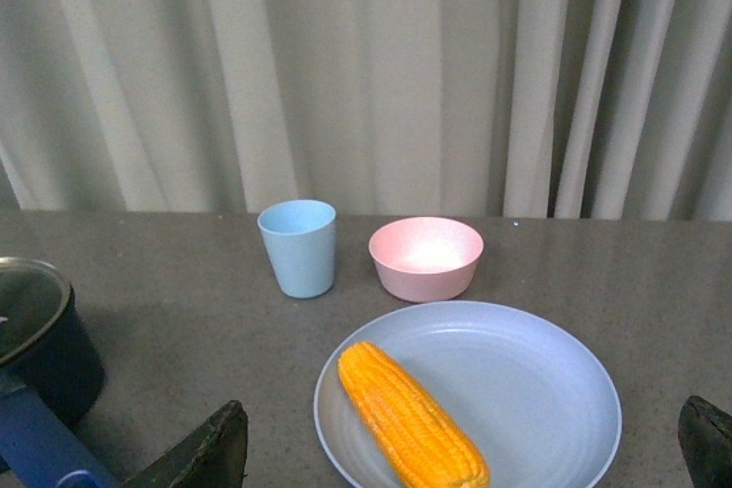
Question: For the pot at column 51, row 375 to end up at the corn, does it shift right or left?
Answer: right

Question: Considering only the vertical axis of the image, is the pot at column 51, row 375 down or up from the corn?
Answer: up

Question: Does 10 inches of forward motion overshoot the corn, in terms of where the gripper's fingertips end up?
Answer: yes

